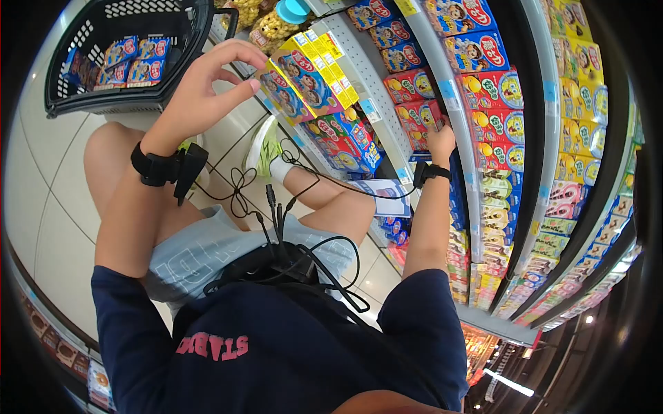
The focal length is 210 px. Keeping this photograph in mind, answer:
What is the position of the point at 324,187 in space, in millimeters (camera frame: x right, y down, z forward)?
(-9, -31, 682)

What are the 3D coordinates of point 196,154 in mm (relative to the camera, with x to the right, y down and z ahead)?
(-159, -52, 219)

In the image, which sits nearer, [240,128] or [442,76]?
[442,76]

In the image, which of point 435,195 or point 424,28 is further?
point 435,195

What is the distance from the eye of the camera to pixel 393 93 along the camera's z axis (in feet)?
1.93

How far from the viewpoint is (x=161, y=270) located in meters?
0.24

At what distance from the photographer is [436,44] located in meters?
0.31

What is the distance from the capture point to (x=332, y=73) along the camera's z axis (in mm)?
487

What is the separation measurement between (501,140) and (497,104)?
0.10 m

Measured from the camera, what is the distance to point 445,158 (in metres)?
0.45

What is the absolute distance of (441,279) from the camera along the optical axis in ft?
1.05

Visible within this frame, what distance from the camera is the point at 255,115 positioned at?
2.663 feet

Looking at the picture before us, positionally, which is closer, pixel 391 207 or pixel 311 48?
pixel 311 48

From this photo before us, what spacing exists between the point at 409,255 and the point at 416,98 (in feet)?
1.51

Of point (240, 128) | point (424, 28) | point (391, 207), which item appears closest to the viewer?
point (424, 28)

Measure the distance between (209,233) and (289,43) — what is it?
1.538ft

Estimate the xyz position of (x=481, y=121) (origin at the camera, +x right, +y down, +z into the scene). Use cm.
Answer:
(36.4, -18.1, 37.8)

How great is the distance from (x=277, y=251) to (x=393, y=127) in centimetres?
51.8

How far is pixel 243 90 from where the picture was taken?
0.607 feet

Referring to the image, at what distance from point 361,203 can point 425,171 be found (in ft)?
0.82

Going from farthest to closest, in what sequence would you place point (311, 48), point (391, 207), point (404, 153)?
point (391, 207), point (404, 153), point (311, 48)

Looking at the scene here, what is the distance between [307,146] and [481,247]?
90.5 cm

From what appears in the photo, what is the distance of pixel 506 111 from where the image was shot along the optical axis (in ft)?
1.03
